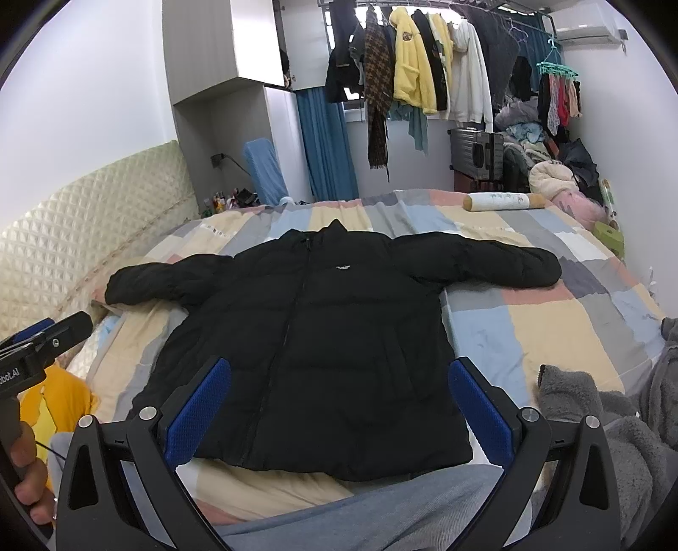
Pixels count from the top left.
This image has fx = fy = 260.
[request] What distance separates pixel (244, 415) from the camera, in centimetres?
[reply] around 30.9 cm
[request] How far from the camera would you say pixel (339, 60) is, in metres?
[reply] around 1.148 m
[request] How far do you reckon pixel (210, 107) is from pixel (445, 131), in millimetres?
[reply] around 1983 mm
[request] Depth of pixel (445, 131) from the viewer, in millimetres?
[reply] around 1966 mm
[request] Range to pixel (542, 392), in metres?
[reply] around 0.282 m
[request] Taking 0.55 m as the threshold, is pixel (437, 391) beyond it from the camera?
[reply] nope
